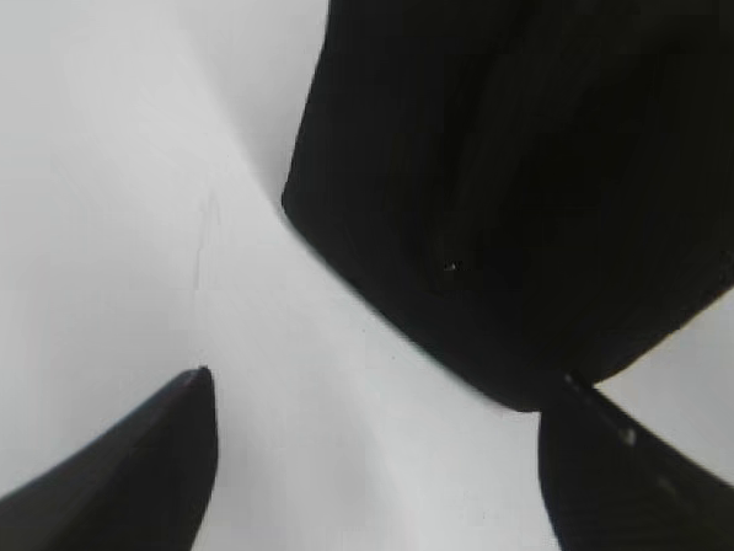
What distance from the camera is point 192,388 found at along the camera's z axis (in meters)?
0.107

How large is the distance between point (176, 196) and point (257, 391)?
8.9 cm

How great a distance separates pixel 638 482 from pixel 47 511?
0.074 m

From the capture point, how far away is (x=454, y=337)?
0.226m

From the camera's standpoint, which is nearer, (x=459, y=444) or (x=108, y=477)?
(x=108, y=477)

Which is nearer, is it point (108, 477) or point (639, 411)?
point (108, 477)

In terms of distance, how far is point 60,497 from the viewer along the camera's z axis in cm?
7.6

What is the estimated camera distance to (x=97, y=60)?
0.267 metres

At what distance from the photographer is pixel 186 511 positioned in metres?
0.105

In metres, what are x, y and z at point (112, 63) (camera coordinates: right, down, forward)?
(-0.113, -0.094, 0.267)

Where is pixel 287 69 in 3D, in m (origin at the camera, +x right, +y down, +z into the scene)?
(-0.037, -0.096, 0.279)

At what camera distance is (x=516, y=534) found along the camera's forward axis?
21.0 cm

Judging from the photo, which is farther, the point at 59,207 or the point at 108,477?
the point at 59,207

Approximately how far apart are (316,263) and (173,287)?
0.056m

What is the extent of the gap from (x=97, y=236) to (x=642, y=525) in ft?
0.715

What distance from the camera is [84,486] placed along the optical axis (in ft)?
0.256

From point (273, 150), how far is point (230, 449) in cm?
12.5

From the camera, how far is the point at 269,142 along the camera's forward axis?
263 millimetres

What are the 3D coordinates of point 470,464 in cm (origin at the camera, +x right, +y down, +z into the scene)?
(3.7, 6.7, 21.8)

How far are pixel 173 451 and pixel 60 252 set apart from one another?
16.6 centimetres

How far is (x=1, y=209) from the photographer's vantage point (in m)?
0.235
